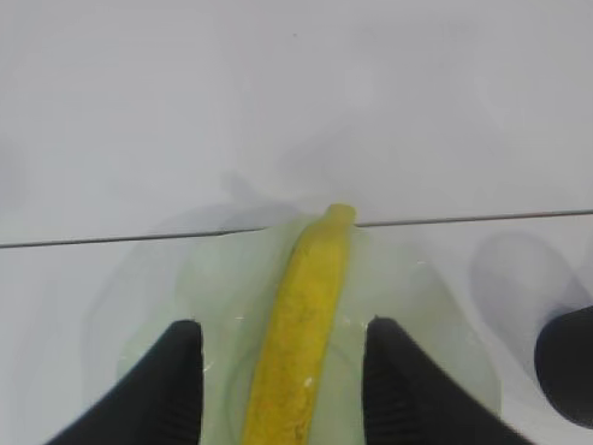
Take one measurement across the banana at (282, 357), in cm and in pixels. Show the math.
Actual size ≈ 3.7 cm
Edges: (261, 353), (322, 366)
Apparent size = √((322 − 261)² + (366 − 353)²) = 62 px
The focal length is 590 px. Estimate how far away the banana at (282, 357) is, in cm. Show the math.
Distance from the camera = focal length × actual size ÷ apparent size = 590 × 3.7 ÷ 62 = 35.2 cm
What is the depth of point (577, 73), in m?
0.511
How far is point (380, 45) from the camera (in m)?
0.487
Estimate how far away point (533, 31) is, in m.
0.520
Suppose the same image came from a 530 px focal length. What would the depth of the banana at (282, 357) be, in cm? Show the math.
Distance from the camera = focal length × actual size ÷ apparent size = 530 × 3.7 ÷ 62 = 31.6 cm
